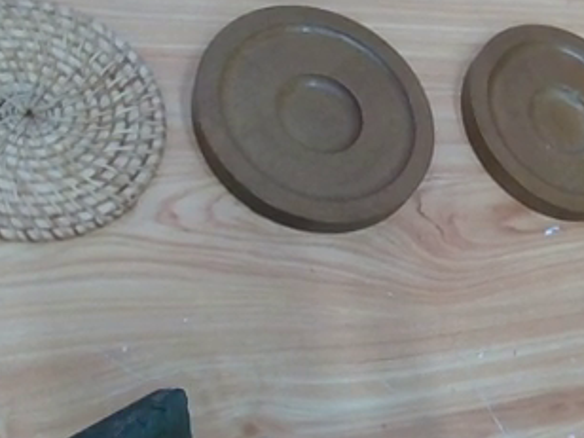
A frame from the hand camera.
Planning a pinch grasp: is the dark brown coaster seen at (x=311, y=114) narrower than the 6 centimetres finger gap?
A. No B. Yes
A

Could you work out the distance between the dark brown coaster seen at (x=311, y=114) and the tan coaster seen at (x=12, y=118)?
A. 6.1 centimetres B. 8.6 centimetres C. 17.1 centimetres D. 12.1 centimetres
D

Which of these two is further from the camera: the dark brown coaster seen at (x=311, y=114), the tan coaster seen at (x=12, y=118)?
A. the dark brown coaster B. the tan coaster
A

